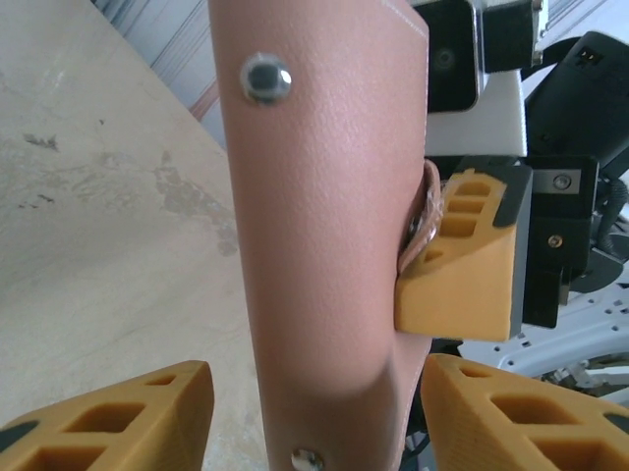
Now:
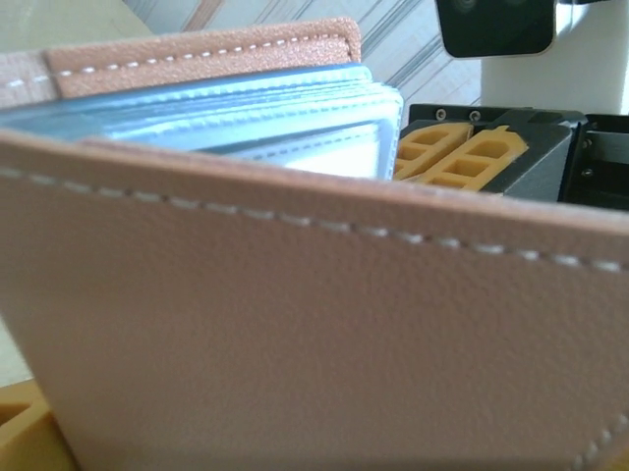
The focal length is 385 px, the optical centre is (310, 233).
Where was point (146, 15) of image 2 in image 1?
[169, 81]
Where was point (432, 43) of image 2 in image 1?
hidden
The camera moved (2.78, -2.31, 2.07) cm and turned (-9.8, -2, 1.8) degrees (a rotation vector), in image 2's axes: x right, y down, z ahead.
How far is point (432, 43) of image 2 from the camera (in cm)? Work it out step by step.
In image 1: hidden, so can't triangulate
Depth by eye ≈ 57.9 cm
